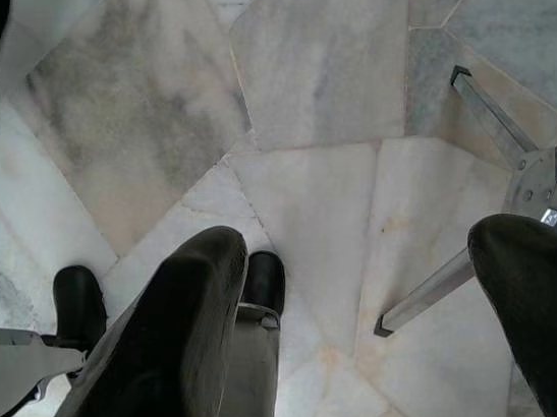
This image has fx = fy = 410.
I want to know how far the spot at pixel (443, 61) is from the camera. Give it in cm. Answer: 61.7 cm
the camera and the spot at pixel (133, 0) less than 100 cm apart? Answer: yes
Taking depth into account, what's the distance between the spot at pixel (141, 232) and the spot at pixel (421, 32), in cm? Answer: 52.8 cm
I'm checking: the spot at pixel (301, 105) further than 30 cm from the camera? Answer: yes
What is the depth value of the spot at pixel (421, 32), in cm? Answer: 61.7 cm
I want to know how far the spot at pixel (416, 128) is from the camera. Give it in cm. Answer: 62.1 cm
Find the depth of the spot at pixel (86, 54). Give it in cm. Answer: 63.7 cm
How long would a straight line from the spot at pixel (301, 105) to the spot at pixel (133, 0) be, in cm? Answer: 30.2 cm
